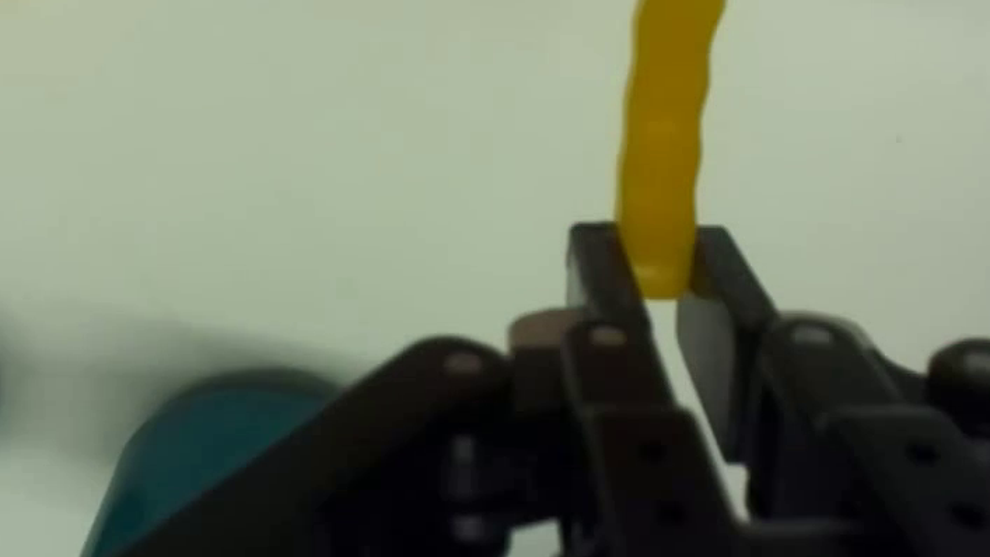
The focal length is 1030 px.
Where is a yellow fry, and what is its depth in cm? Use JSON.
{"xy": [667, 95], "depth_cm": 15.7}
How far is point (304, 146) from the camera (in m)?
0.289
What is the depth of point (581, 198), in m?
0.294
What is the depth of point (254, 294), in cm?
32.5
